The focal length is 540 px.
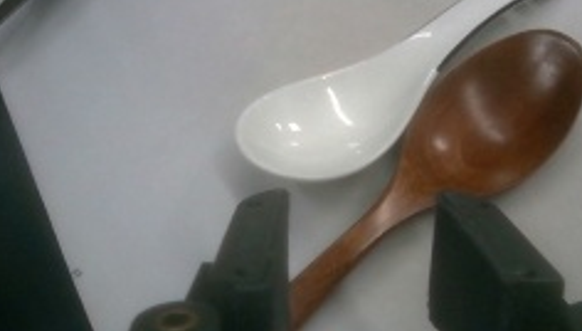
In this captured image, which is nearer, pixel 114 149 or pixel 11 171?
pixel 114 149

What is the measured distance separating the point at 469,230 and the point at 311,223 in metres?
0.085

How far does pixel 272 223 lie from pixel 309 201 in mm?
76

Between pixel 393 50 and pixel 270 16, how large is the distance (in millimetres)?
53

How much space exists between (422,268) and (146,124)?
10.6 centimetres

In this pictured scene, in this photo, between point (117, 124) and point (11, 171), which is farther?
point (11, 171)

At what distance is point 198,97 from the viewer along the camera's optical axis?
7.62 inches

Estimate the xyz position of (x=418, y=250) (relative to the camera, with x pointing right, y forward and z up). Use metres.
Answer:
(0.038, 0.157, -0.025)

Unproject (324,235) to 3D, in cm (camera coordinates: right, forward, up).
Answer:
(1.0, 16.3, -2.2)

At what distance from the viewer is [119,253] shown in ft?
0.554

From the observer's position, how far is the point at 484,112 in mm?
155

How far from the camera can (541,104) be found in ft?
0.503

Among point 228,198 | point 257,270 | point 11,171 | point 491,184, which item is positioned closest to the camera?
point 257,270

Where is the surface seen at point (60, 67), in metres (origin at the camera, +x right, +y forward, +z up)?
(-0.087, 0.208, 0.037)

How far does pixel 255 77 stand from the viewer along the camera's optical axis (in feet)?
0.638

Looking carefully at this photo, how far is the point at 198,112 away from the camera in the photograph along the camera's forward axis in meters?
0.190

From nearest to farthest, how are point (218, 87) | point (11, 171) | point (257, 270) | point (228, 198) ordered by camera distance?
1. point (257, 270)
2. point (228, 198)
3. point (218, 87)
4. point (11, 171)

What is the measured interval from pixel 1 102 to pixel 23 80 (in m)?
0.012

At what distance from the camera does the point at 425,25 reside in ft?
0.596

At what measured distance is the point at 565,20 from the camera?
0.620ft

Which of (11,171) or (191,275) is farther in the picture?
(11,171)

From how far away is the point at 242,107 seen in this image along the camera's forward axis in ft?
0.619

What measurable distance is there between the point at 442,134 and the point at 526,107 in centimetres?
2.5
